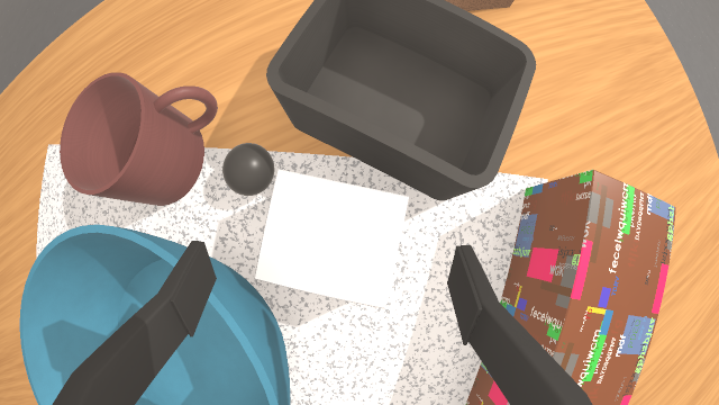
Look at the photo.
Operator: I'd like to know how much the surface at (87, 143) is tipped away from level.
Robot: 90 deg
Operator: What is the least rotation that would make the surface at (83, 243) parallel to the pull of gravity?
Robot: 7 deg
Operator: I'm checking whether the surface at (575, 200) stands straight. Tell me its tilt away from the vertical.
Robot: 0 deg
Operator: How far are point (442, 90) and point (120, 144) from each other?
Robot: 30.6 cm
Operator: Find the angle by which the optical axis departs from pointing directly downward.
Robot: 5 deg
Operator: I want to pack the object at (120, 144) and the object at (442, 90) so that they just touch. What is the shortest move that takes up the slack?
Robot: 5.1 cm
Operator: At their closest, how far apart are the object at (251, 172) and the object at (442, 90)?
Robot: 3.1 cm
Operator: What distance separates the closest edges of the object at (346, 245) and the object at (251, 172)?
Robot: 1.8 cm
